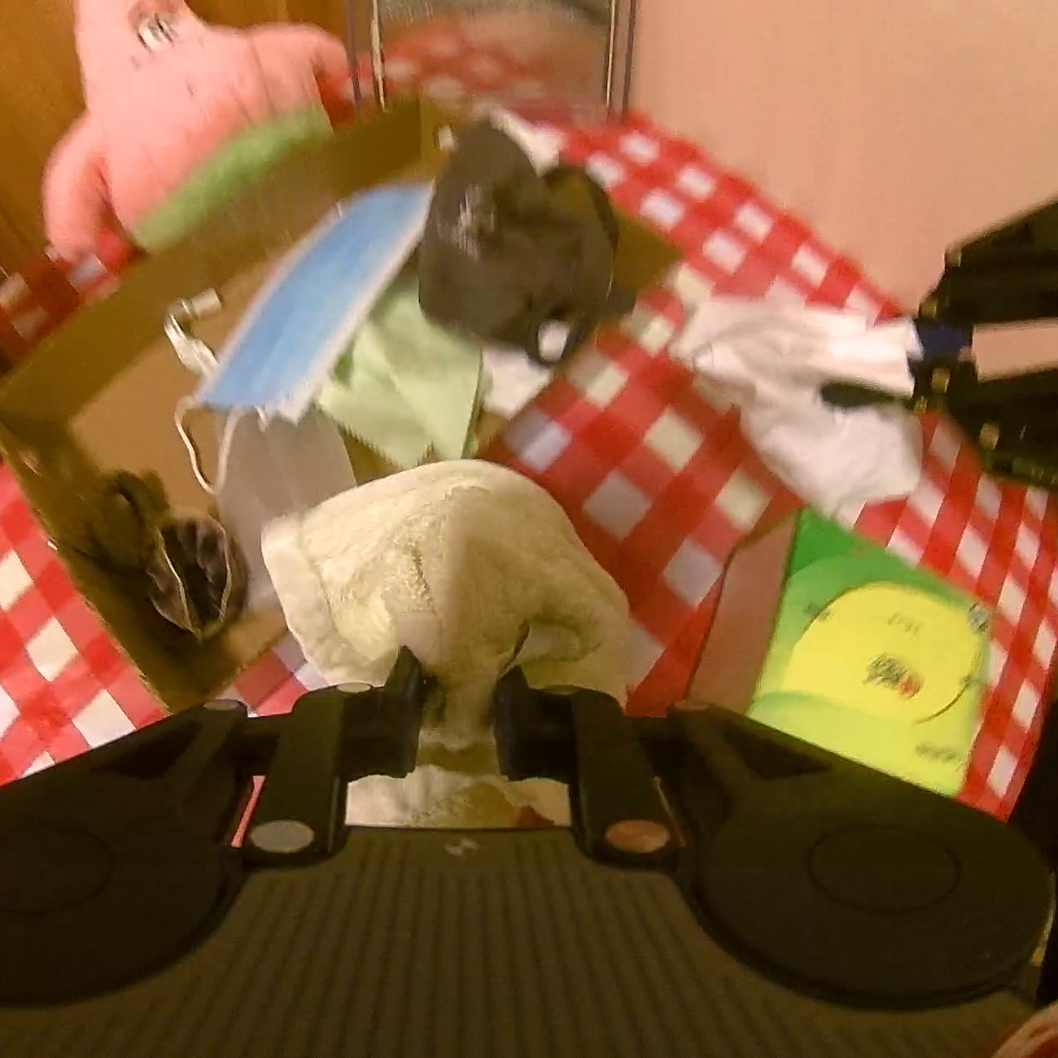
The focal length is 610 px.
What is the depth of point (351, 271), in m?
0.30
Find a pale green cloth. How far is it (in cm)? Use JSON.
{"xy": [412, 375], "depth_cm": 28.3}
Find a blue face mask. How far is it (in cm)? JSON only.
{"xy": [321, 300], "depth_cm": 29.6}
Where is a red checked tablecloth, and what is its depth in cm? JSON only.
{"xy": [623, 455], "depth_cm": 31.9}
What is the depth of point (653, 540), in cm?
30.4
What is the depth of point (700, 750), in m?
0.07
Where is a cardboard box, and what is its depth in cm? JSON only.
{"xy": [68, 343], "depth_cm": 27.4}
